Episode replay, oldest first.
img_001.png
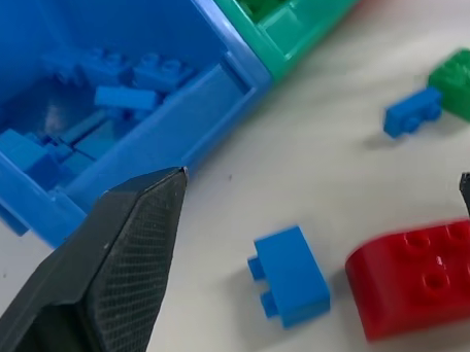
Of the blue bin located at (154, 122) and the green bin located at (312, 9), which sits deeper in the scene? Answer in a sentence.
In terms of distance to the camera, between the blue bin located at (154, 122) and the green bin located at (312, 9) the larger belongs to the green bin.
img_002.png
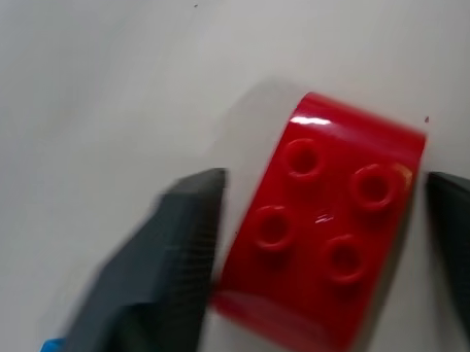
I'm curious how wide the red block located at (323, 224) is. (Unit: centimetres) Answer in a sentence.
The physical width of the red block located at (323, 224) comes out to 3.2 cm.
